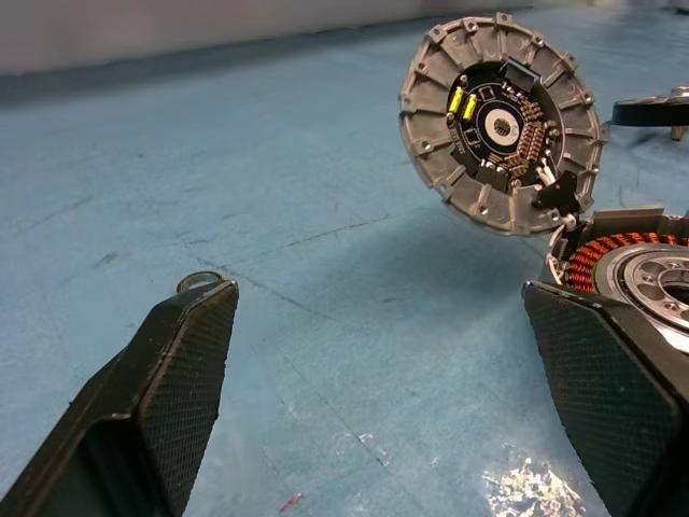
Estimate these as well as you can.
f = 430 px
Operator: please estimate depth for the surface at (248,295)
[A] 19.0 cm
[B] 12.3 cm
Robot: A
Operator: Between the surface at (526,168) and the surface at (303,148), which is nearer the lens?
[A] the surface at (526,168)
[B] the surface at (303,148)
Robot: A
Operator: ok so the surface at (314,195) and the surface at (595,364), which one is further away from the camera in this shot
[A] the surface at (595,364)
[B] the surface at (314,195)
Robot: B
